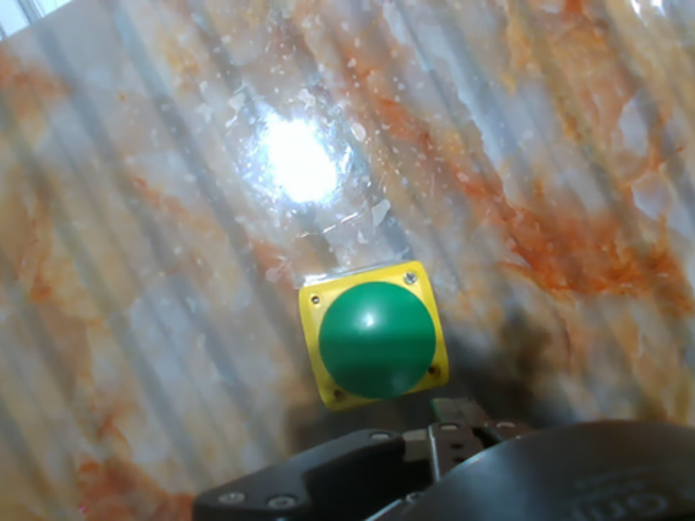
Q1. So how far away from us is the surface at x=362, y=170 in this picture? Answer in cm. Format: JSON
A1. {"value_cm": 41.7}

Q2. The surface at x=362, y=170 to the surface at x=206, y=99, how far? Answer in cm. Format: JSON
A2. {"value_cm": 10.7}

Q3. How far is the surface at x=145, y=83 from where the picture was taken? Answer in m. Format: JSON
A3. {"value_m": 0.408}

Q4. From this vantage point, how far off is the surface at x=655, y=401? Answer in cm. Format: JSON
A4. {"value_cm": 43.2}

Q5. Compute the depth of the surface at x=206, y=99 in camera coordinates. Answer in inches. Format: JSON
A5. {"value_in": 16.1}

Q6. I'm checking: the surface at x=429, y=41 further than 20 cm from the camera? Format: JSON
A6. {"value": true}

